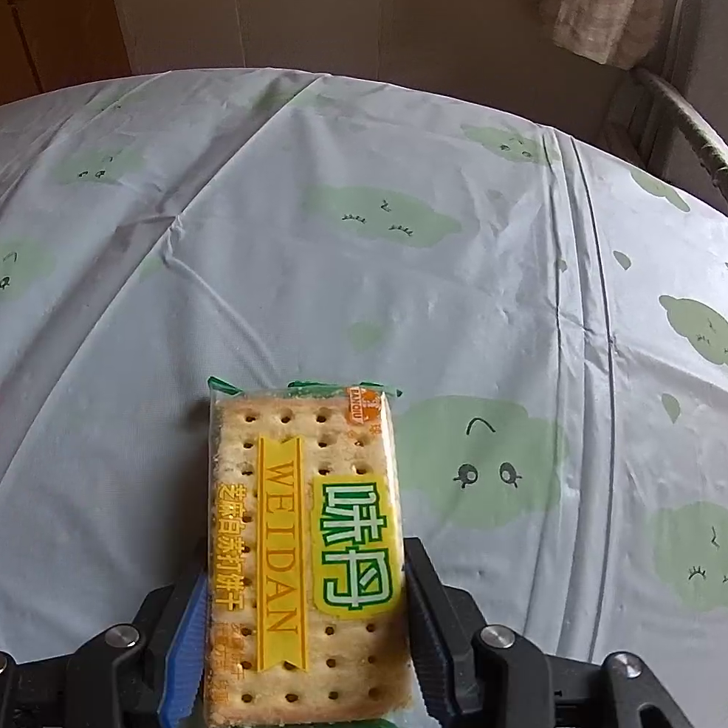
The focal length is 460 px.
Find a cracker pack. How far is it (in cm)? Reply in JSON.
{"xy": [307, 638], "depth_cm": 9.3}
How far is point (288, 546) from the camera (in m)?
0.104
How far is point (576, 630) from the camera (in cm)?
10.8
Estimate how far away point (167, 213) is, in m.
0.195
